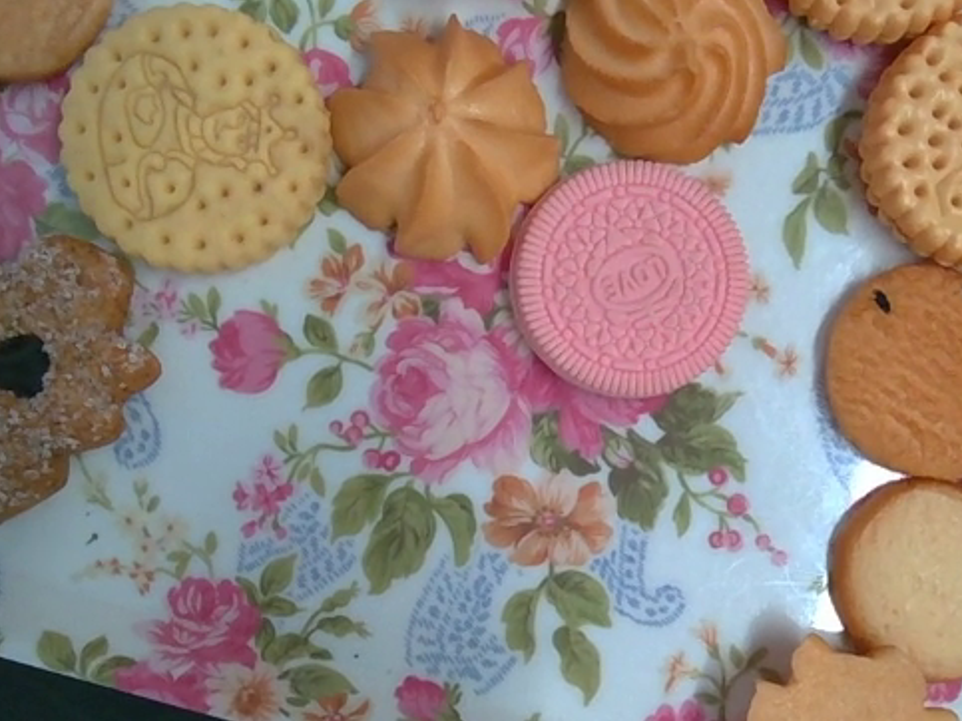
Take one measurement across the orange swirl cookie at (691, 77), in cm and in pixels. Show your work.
Real size ≈ 3.8 cm
Edges: (564, 77), (769, 77)
Size in the image = 769 - 564 = 205 px
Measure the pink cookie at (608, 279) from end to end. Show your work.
Real size ≈ 4.5 cm
Edges: (512, 279), (749, 279)
Size in the image = 749 - 512 = 237 px
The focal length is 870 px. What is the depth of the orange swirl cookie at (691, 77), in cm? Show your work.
Distance from the camera = focal length · real size / size in the image = 870 · 3.8 / 205 = 16.1 cm
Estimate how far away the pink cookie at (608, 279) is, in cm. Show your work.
Distance from the camera = focal length · real size / size in the image = 870 · 4.5 / 237 = 16.5 cm
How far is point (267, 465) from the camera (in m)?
0.168
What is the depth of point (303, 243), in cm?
16.5
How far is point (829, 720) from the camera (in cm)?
16.6
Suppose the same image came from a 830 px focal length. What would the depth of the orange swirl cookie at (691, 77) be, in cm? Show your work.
Distance from the camera = focal length · real size / size in the image = 830 · 3.8 / 205 = 15.4 cm
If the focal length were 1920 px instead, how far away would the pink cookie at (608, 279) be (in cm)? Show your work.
Distance from the camera = focal length · real size / size in the image = 1920 · 4.5 / 237 = 36.5 cm
